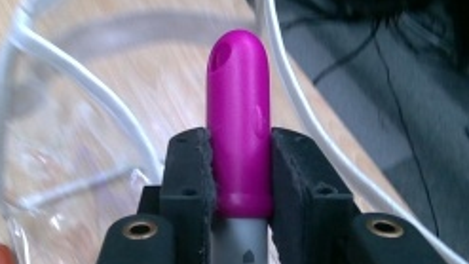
the magenta-capped marker @ [236, 109] aperture needed (inches) = 0.6
viewer distance to the magenta-capped marker @ [236, 109] (inches) = 4.2
